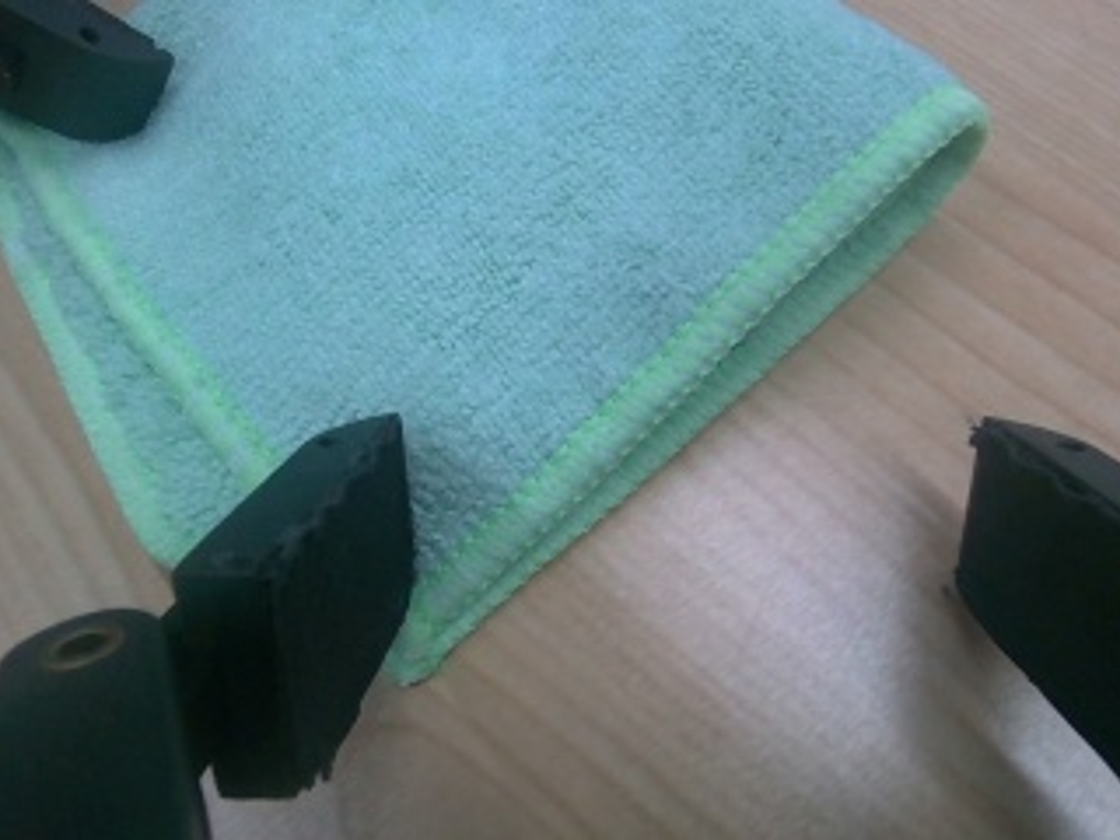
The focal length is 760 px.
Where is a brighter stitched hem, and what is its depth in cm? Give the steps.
Position in the image: (687, 383)
Opposite edges: (397, 667), (979, 101)
Apparent span = √((979 - 397)² + (667 - 101)²) = 812 px
Actual span ≈ 10.1 cm
Distance from the camera = focal length · actual span / apparent span = 760 · 10.1 / 812 = 9.5 cm
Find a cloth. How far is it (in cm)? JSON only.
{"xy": [495, 218], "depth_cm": 10.2}
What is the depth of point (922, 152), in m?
0.09
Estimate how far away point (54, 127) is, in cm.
12.8
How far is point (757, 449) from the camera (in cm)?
11.2
